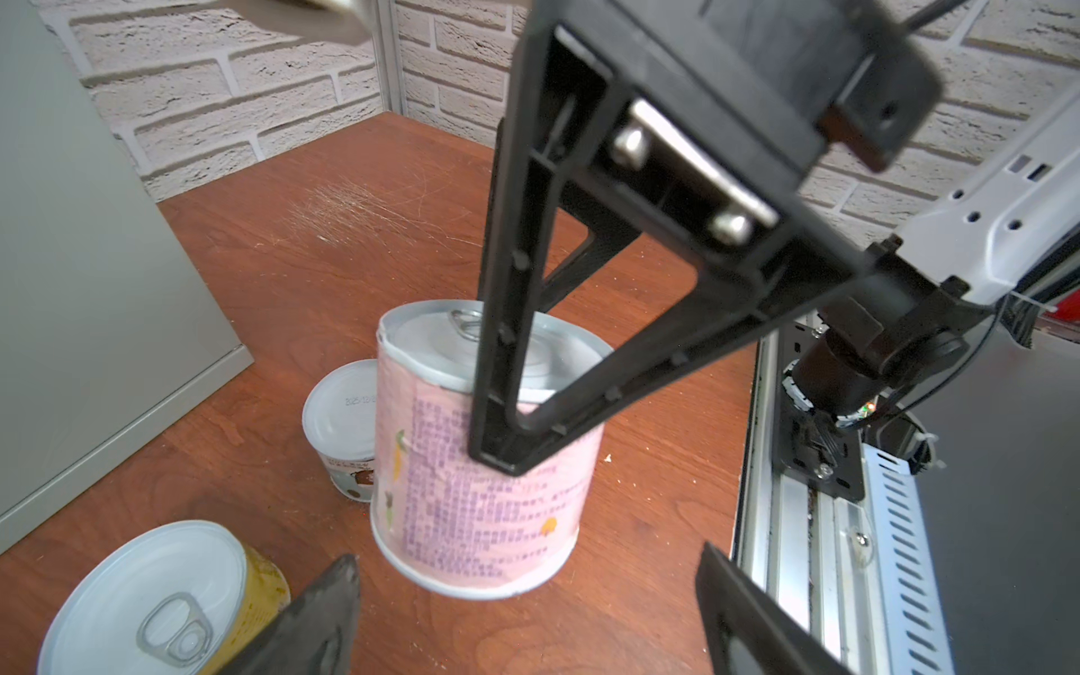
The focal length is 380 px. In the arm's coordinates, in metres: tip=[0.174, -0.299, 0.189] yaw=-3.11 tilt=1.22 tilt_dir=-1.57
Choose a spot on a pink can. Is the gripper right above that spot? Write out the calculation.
Pink can: pixel (484, 502)
Going straight down, the gripper lands at: (521, 591)
Gap right in the picture ≈ -0.012 m
Gap up in the picture ≈ 0.014 m
Picture right, in the arm's axes = (cos(yaw), sin(yaw)) = (cos(-3.11), sin(-3.11)) = (-1.000, -0.032)
Picture up, in the arm's axes = (-sin(yaw), cos(yaw)) = (0.032, -1.000)
Move = gap right × picture right + gap up × picture up = -0.012 × (-1.000, -0.032) + 0.014 × (0.032, -1.000) = (0.012, -0.014) m
Goal = tip + move = (0.174, -0.299) + (0.012, -0.014) = (0.186, -0.313) m
Distance to move = √(0.012² + (-0.014)²) = 0.018 m
Lined up (within 0.02 m)? 0.018 < 0.02, so yes
